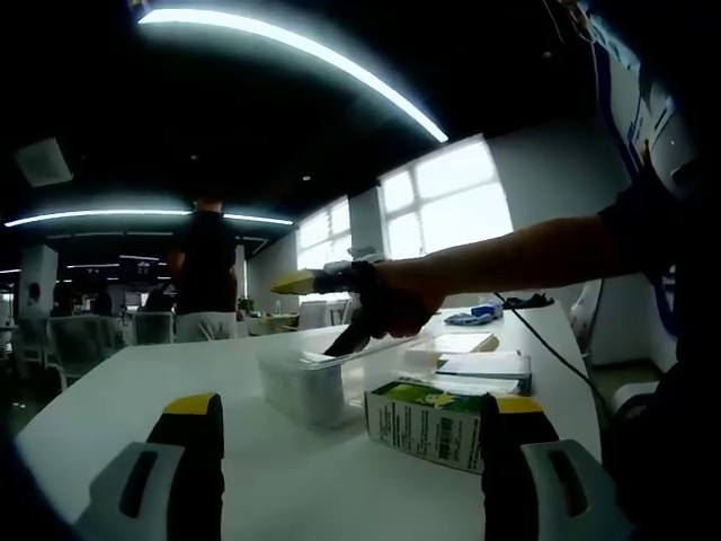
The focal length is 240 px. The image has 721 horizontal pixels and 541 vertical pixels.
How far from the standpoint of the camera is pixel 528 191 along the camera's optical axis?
1660 mm

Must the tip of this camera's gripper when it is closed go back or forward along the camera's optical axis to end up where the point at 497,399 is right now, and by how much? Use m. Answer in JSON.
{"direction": "back", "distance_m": 0.045}

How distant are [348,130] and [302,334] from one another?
8.244 feet

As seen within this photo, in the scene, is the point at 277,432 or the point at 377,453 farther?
the point at 277,432

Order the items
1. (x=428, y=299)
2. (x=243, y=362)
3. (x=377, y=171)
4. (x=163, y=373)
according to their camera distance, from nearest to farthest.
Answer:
(x=428, y=299)
(x=163, y=373)
(x=243, y=362)
(x=377, y=171)

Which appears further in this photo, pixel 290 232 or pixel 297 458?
pixel 290 232

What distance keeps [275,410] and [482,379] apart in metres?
0.258

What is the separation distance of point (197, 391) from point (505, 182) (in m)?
2.585

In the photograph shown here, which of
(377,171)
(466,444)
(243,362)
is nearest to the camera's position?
(466,444)

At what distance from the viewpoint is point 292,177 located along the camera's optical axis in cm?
332.6

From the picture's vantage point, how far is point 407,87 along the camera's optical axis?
1.677 meters

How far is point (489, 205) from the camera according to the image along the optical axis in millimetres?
1986

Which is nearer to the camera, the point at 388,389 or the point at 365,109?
the point at 388,389

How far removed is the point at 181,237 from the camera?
106.8 centimetres

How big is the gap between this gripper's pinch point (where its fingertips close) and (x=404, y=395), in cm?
7.5

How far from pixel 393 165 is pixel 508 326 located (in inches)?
108.57

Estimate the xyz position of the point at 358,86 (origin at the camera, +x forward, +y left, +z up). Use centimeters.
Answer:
(174.9, -2.0, 197.9)

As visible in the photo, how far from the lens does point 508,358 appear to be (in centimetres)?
27.2

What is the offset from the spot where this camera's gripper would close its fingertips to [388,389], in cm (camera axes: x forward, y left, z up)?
(6.6, -2.9, -3.9)

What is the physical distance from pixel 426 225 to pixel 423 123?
1146mm

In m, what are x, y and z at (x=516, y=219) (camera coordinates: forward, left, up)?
(1.794, -1.489, 0.620)

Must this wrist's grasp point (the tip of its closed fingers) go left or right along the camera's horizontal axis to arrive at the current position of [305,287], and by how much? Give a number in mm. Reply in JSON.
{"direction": "left", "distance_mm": 52}

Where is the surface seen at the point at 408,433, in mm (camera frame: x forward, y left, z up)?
(158, -41, -116)

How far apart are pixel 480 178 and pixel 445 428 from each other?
253.4 cm

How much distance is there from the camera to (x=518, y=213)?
176.8cm

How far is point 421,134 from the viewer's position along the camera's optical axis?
7.978ft

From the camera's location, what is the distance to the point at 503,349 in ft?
1.397
